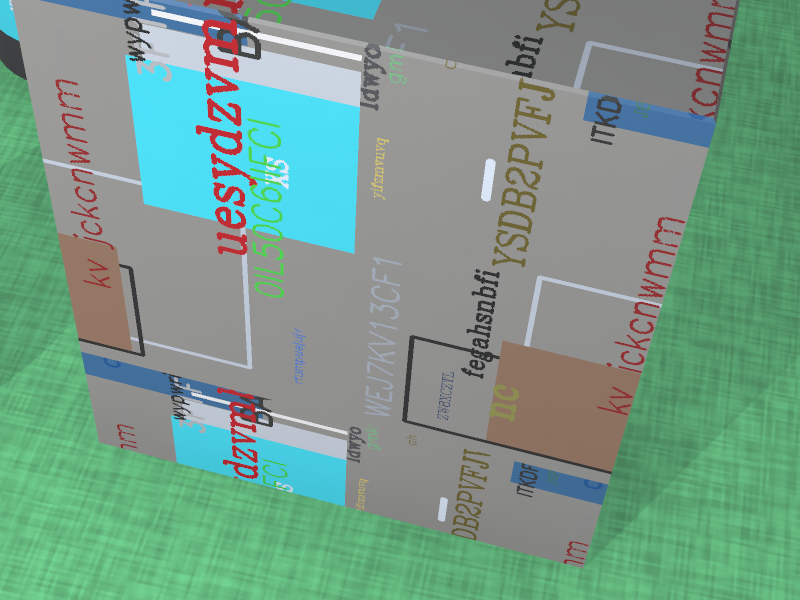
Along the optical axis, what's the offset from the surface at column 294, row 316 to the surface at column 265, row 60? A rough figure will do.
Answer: -7 centimetres
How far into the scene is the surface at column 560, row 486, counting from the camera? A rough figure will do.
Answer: 43 centimetres
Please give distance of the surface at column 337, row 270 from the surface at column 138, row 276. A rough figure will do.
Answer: 6 centimetres
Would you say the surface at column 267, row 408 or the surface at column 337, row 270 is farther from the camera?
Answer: the surface at column 267, row 408
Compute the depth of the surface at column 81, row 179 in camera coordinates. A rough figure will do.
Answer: 38 centimetres
